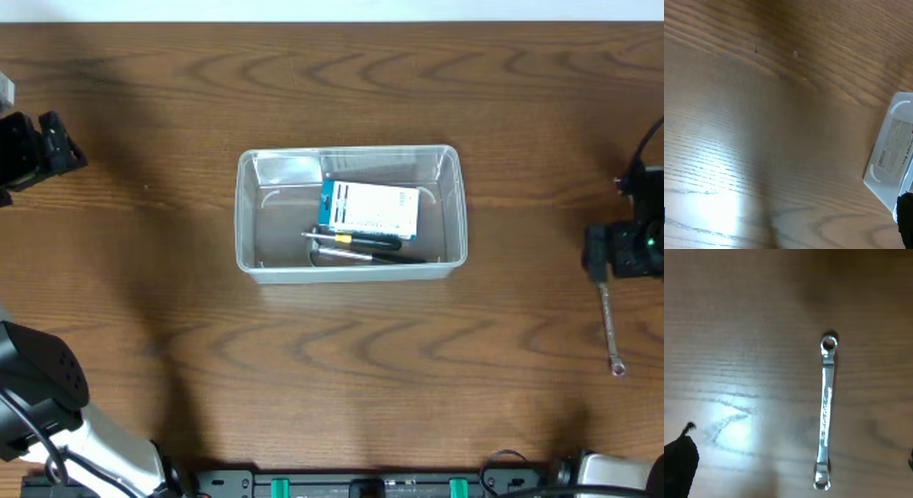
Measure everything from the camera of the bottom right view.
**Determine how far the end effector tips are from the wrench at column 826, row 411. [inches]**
5 in

